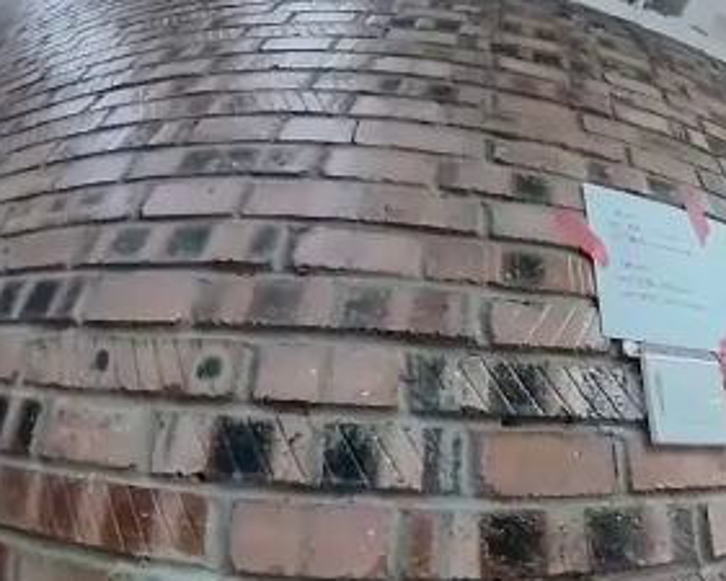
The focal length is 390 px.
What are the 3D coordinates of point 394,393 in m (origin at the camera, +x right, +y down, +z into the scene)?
(0.020, 0.075, 0.291)

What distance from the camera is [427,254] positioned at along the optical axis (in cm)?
36.6

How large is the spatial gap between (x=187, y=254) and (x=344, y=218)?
5.89 inches

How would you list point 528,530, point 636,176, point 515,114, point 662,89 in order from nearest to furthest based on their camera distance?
point 528,530 → point 636,176 → point 515,114 → point 662,89

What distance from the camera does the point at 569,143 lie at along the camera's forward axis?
464mm

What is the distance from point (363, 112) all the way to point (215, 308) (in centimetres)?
29.9

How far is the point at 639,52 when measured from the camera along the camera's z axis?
681 mm

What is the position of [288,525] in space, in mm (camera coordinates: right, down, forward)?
(-61, 151, 247)

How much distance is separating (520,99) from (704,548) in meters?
0.590

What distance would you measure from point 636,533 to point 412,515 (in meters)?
0.170

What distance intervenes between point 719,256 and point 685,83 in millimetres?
526

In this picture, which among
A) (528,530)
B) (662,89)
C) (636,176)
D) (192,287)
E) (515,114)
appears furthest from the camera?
(662,89)

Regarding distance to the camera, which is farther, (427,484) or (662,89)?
(662,89)

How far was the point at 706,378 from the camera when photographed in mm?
251

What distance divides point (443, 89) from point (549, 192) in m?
0.232

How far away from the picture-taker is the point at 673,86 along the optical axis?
0.599m

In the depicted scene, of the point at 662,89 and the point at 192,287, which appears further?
the point at 662,89

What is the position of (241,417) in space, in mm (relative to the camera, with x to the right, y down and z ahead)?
(-94, 88, 298)

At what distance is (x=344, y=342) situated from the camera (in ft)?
1.058

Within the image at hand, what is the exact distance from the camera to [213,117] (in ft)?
1.757

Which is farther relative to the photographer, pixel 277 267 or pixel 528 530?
pixel 277 267

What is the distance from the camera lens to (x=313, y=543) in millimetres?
237

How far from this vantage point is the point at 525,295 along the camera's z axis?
331 millimetres
